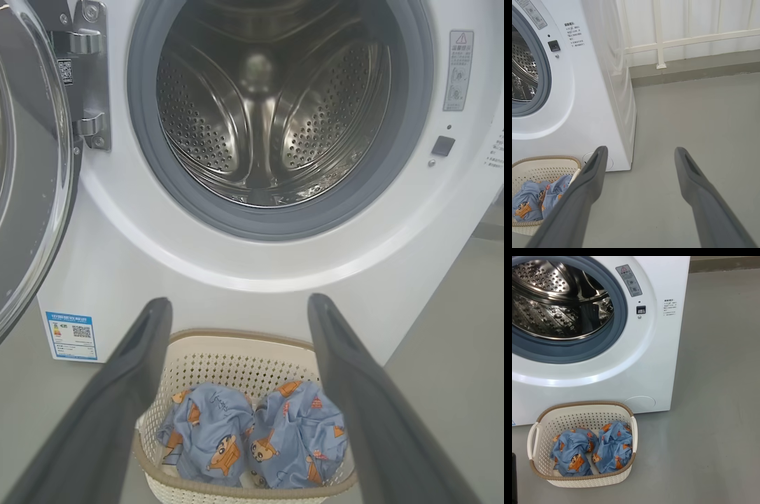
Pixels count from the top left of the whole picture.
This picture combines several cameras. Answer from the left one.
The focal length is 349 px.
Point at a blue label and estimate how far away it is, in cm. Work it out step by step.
Location: (70, 336)
Edge pixels: (50, 340), (93, 333)
Span in the image = √((93 − 50)² + (340 − 333)²) = 44 px
Actual span ≈ 7.0 cm
Distance = focal length × actual span ÷ span in the image = 349 × 7.0 ÷ 44 = 55.5 cm
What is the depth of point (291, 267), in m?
0.500
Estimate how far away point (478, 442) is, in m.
0.599
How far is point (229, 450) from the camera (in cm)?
43.5
